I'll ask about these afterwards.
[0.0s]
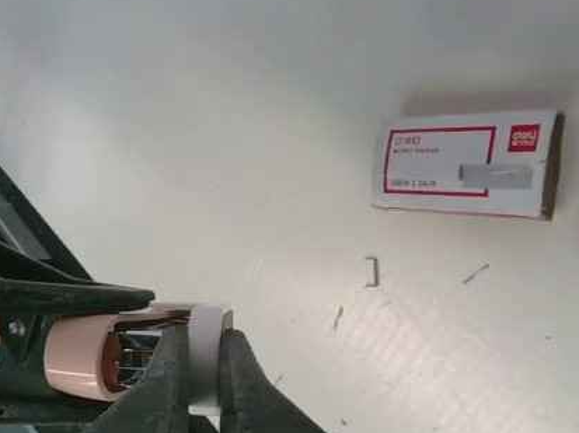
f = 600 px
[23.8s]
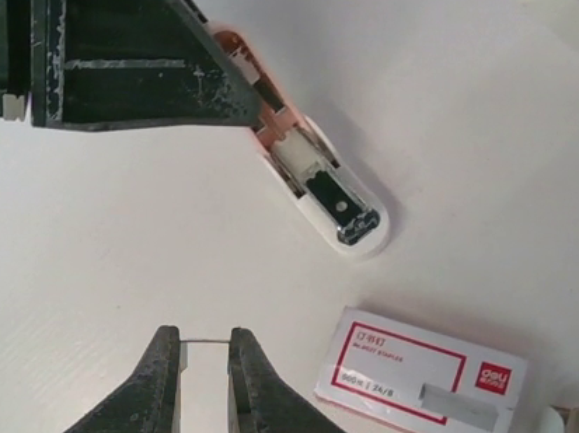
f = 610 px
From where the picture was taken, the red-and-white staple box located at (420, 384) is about 21.5 cm away.
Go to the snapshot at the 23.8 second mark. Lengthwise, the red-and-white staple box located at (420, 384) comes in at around 6.7 cm.
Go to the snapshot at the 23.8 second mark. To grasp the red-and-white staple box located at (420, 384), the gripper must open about 3.7 cm.
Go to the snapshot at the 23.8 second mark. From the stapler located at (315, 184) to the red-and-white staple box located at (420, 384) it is 9.0 cm.
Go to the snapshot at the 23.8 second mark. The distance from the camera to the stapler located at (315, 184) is 25.0 cm.
